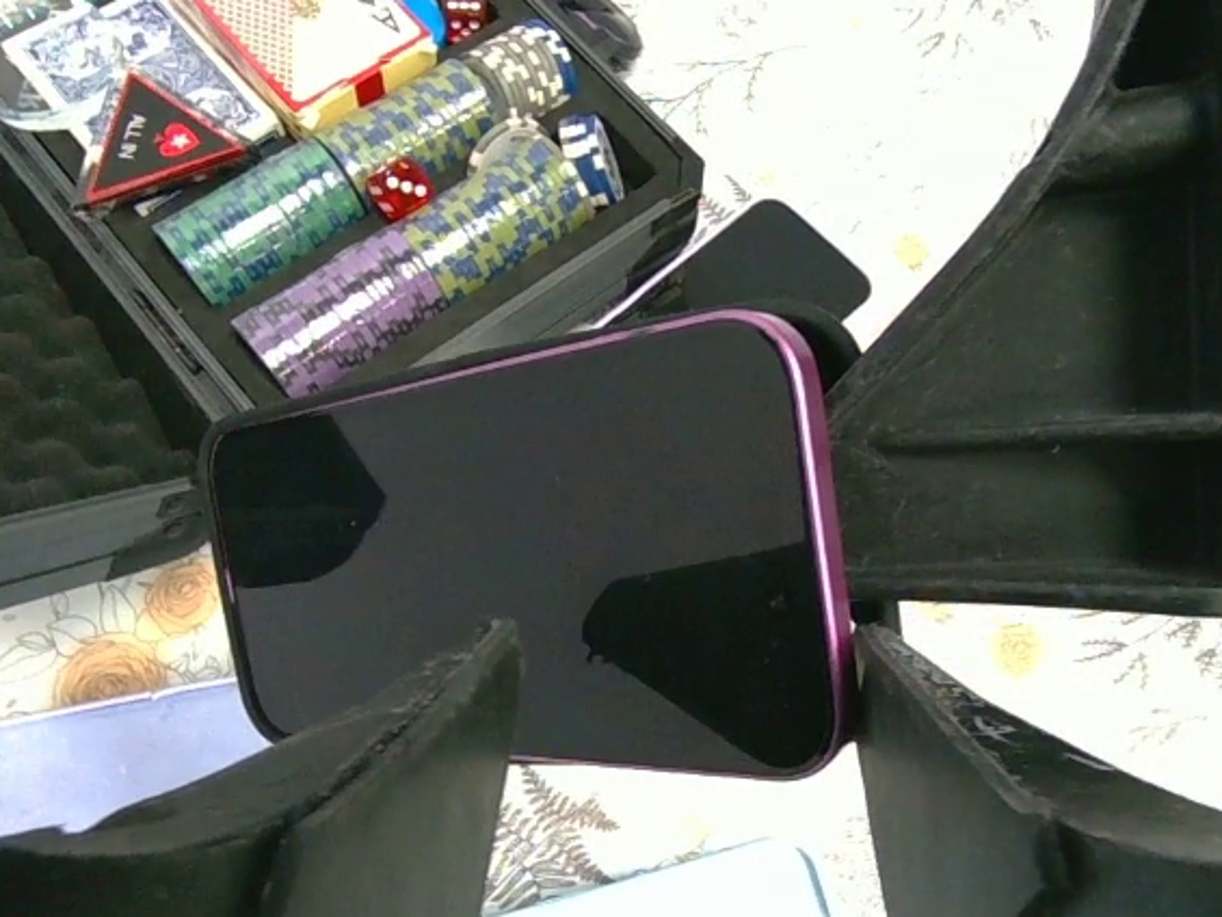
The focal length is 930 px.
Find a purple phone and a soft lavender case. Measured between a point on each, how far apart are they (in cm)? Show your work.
Purple phone: at (576, 487), depth ≈ 14.8 cm
Soft lavender case: at (779, 334), depth ≈ 12.9 cm
Difference across the image ≈ 3.7 cm
Depth difference = 14.8 - 12.9 = 1.9 cm
Distance = √(difference across the image² + depth difference²) = √(3.7² + 1.9²) = 4.2 cm
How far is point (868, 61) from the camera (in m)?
0.48
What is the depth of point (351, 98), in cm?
36.2
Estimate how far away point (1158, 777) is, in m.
0.37
